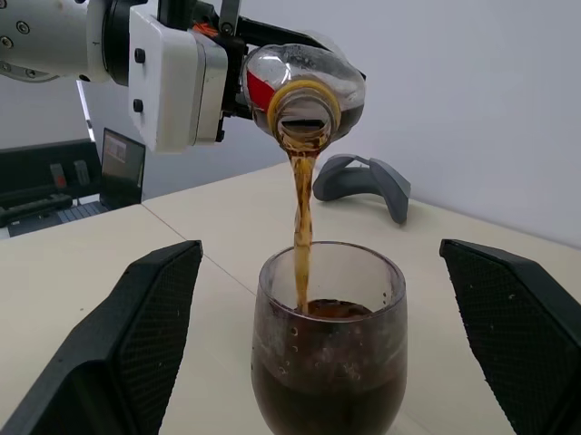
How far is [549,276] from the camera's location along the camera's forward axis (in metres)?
0.071

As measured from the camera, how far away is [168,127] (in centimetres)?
13.8

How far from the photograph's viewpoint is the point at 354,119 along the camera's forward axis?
16.3 centimetres

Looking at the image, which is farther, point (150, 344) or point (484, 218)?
point (484, 218)

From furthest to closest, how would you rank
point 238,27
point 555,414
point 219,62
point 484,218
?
1. point 484,218
2. point 238,27
3. point 219,62
4. point 555,414

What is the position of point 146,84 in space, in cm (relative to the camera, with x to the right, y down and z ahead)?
(-5.4, -5.2, 13.8)

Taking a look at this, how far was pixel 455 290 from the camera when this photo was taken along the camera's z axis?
9.5 cm

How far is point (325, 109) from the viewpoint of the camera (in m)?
0.142

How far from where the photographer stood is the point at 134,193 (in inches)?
33.77

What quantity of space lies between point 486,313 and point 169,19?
0.507 ft

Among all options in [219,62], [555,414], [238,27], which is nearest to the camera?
[555,414]

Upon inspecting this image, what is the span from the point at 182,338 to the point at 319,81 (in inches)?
4.39

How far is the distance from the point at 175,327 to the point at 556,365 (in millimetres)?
73

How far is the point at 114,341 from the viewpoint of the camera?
0.189ft

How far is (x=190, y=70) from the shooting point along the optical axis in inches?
5.15

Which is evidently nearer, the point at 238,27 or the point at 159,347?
the point at 159,347

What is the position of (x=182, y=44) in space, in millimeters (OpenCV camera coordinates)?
(-37, -62, 126)

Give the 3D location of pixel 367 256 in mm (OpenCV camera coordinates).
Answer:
(45, 22, 199)

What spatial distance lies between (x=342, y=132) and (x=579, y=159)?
47.9 centimetres

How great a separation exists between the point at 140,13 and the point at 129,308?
132 mm

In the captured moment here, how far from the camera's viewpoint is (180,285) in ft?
0.272

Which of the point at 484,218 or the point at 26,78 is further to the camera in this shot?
the point at 484,218

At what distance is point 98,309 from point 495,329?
0.265ft
